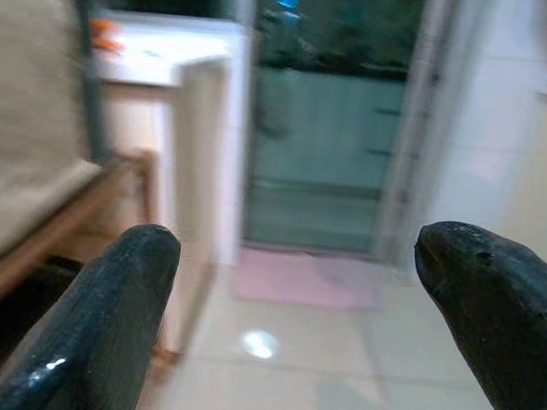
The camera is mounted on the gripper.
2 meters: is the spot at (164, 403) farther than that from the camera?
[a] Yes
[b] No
[b] No
